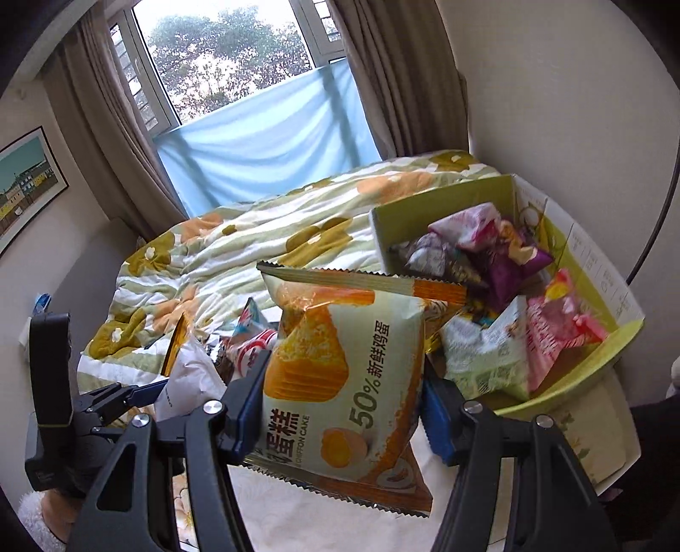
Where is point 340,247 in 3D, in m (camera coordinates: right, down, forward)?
(-0.003, -0.130, 0.790)

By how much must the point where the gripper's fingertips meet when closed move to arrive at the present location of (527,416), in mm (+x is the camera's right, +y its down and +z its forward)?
(133, 55, 7)

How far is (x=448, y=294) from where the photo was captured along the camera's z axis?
4.21 inches

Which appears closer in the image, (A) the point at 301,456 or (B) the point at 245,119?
(A) the point at 301,456

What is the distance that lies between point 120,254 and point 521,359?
168.7 cm

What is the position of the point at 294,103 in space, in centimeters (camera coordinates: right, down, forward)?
(-25.4, -100.9, 113.0)

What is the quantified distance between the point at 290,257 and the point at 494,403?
0.741 metres

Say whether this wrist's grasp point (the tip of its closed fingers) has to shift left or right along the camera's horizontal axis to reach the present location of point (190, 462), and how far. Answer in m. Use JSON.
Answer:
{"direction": "left", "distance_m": 0.042}

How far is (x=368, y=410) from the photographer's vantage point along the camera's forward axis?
0.278 feet

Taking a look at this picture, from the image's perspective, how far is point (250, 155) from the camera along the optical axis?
50.68 inches

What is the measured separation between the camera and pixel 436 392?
85mm

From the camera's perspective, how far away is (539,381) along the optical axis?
0.676ft

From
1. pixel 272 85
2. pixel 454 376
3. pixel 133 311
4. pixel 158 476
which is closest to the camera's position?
pixel 158 476

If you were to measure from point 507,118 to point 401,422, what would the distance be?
4.011ft

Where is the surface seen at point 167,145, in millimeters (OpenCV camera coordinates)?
(-1020, -855, 1100)

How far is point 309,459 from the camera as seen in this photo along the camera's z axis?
0.265 ft

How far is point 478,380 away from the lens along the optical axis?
21.6 centimetres

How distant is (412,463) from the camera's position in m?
0.090

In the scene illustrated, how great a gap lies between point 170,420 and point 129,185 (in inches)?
62.76

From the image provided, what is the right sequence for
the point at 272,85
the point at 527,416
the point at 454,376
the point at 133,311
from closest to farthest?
1. the point at 527,416
2. the point at 454,376
3. the point at 133,311
4. the point at 272,85

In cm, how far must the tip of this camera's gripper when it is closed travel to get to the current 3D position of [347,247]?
67.7

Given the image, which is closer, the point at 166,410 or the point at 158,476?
the point at 158,476

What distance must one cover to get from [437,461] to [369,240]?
0.658 meters

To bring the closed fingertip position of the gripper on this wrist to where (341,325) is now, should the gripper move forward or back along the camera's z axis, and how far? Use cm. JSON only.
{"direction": "back", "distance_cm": 3.7}

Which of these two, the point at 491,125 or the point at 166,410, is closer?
the point at 166,410

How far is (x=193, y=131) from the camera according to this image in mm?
1103

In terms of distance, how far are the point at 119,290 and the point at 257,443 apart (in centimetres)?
118.9
